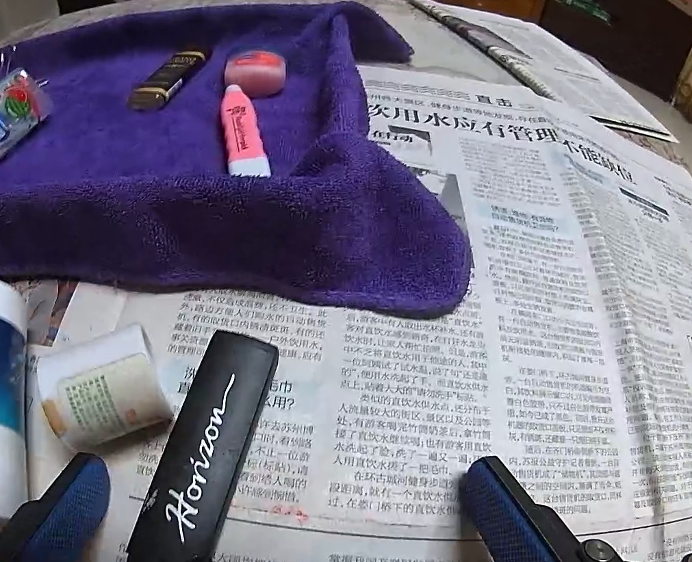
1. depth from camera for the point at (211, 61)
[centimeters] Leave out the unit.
23.8
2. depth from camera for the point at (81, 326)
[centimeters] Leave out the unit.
12.3
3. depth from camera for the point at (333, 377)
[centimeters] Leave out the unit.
12.5
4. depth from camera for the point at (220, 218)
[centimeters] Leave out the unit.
12.2
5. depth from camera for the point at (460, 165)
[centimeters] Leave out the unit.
20.0
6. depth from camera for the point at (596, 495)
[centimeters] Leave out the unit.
10.9
